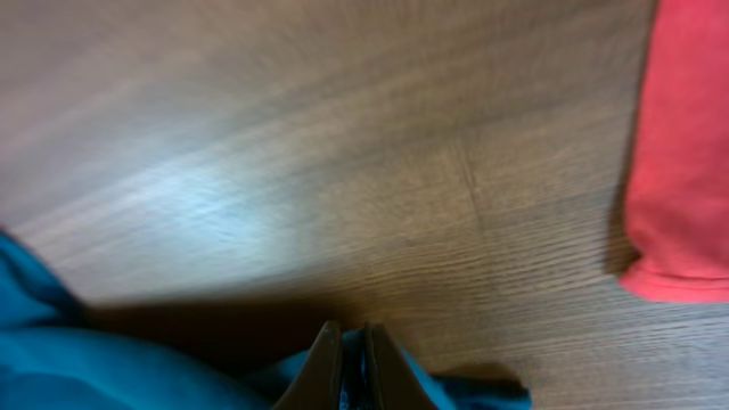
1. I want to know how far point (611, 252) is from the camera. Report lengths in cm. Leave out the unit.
20.2
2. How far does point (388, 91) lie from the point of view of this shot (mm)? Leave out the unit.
216
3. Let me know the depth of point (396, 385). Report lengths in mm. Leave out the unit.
61
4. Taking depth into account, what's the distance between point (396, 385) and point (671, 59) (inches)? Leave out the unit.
8.4
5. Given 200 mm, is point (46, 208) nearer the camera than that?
No.
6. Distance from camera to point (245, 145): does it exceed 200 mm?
Yes.
